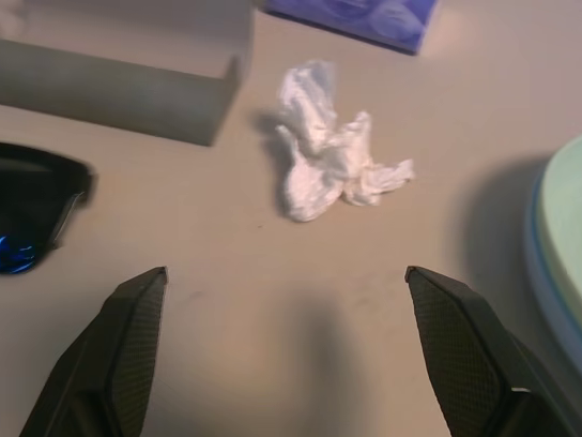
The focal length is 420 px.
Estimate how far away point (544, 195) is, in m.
0.17
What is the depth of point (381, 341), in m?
0.17
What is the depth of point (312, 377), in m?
0.16
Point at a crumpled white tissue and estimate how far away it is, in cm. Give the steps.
Location: (332, 161)
Edges: (319, 61), (354, 205)
Span in the image = sqrt((354 - 319)^2 + (205 - 61)^2) = 148 px
Real span ≈ 7.3 cm
Depth = focal length * real span / span in the image = 420 * 7.3 / 148 = 20.7 cm
